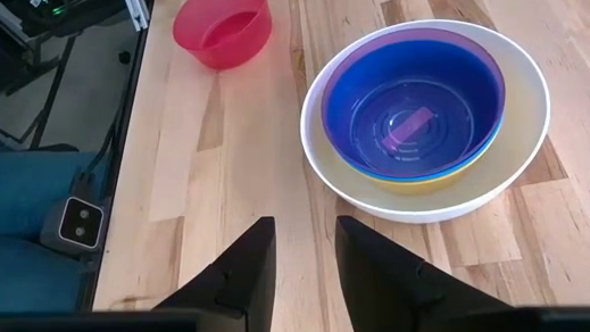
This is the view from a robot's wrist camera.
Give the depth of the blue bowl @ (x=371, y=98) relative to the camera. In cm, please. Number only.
29.9
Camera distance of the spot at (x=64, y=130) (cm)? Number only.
202.8
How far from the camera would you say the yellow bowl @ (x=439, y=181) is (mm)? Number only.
225
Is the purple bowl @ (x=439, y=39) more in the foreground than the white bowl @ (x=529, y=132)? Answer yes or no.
No.
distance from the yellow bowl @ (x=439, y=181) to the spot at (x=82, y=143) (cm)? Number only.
207.8
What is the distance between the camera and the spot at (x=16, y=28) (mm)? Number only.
2516
